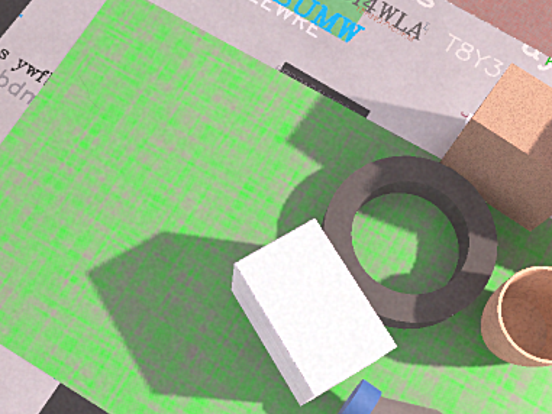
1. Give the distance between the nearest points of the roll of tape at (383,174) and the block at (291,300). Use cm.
0.4 cm
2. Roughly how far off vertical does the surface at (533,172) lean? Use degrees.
0°
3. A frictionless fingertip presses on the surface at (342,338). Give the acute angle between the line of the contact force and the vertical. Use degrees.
0°
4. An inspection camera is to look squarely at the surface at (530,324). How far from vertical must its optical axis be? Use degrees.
0°
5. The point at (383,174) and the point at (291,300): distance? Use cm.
12.7 cm
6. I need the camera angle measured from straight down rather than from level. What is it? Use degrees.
18°
